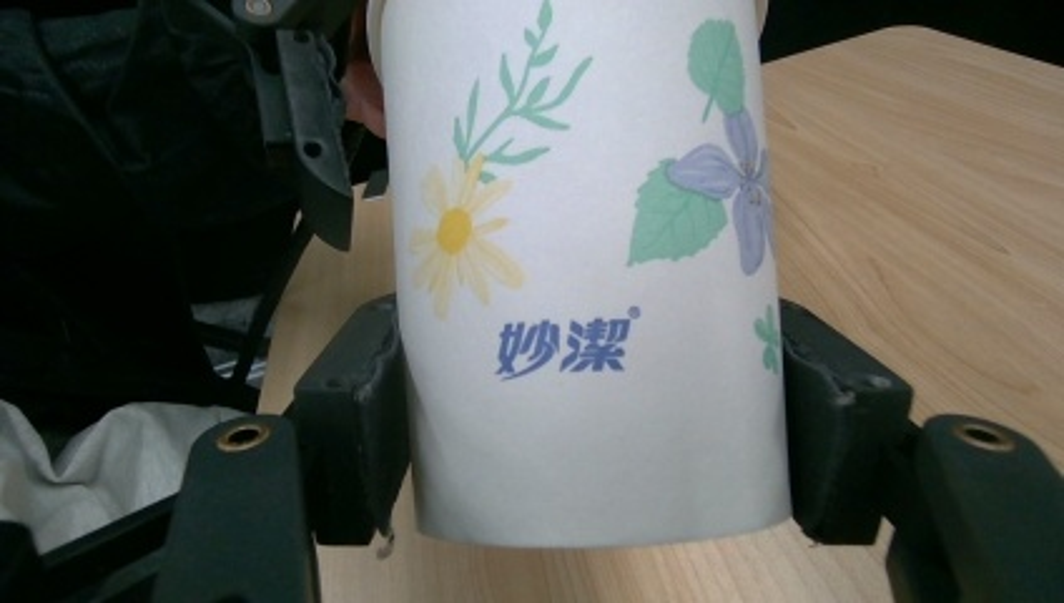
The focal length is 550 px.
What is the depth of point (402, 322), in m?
0.079
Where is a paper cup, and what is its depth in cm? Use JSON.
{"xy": [578, 159], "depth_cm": 6.6}
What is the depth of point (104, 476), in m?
0.297
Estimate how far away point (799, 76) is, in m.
0.475
